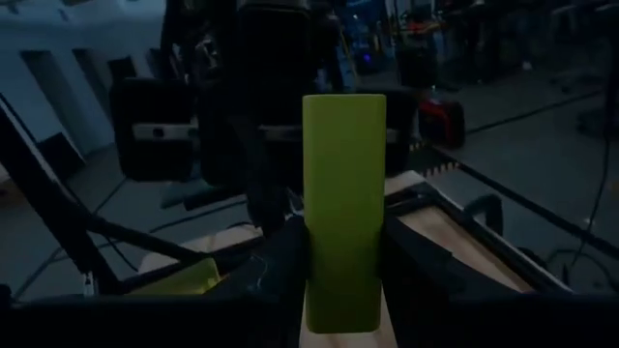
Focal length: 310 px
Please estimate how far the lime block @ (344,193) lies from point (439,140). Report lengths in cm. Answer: around 318.4cm
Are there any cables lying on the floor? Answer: Yes, there are dark cables running across the floor.
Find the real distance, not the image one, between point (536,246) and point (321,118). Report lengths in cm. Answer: around 195.7cm
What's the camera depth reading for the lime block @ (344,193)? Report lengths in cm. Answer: around 9.5cm
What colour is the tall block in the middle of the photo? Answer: The tall block is yellow-green.
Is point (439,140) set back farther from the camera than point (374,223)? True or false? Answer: true
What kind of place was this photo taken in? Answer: It was taken in a dim indoor room with equipment and cables on the floor, like a workshop or lab.
